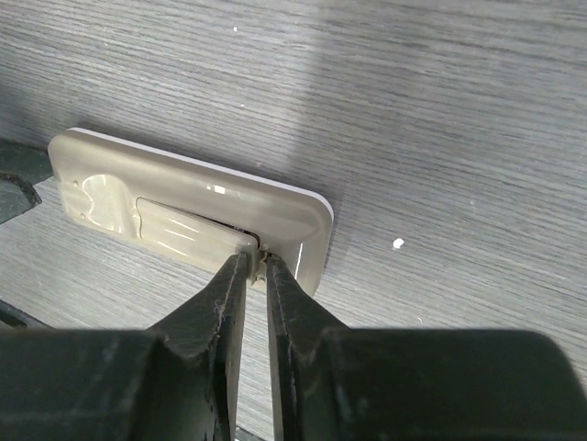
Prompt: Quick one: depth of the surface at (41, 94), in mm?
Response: 179 mm.

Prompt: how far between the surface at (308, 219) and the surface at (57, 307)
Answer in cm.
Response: 23.8 cm.

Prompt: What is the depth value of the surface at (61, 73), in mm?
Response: 168 mm.

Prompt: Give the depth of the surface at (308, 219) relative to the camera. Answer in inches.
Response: 5.7 in.

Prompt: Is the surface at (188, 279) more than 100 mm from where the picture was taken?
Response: Yes.

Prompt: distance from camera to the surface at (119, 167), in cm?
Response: 15.9 cm.

